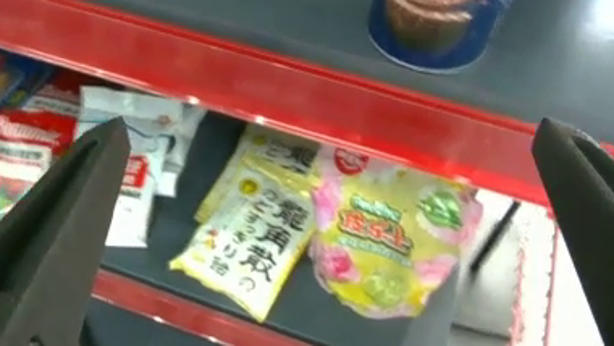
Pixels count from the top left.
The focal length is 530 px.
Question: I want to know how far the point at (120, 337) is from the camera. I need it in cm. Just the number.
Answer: 97.5

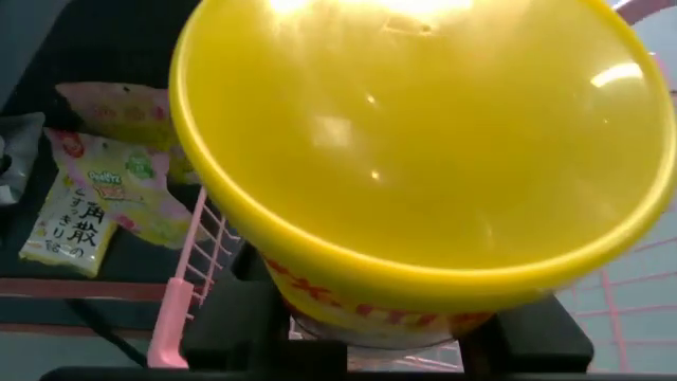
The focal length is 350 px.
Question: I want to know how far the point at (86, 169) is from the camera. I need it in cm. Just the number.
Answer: 42.4

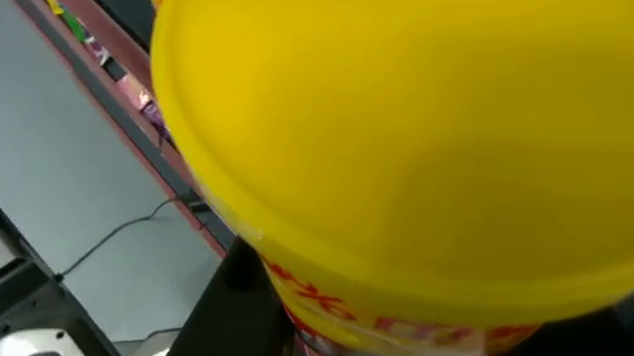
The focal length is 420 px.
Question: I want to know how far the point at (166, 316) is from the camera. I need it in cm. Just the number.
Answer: 126.3

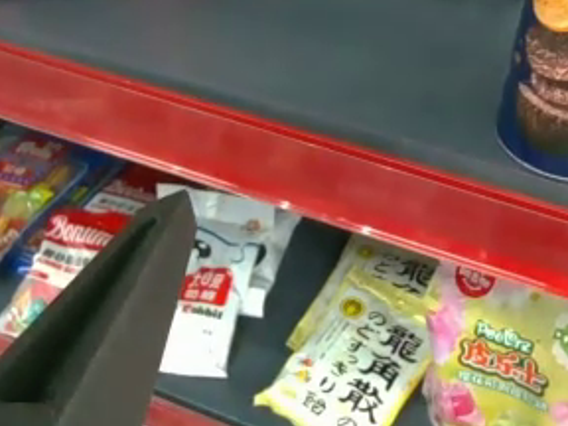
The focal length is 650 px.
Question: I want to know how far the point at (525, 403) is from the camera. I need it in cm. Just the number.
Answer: 52.0

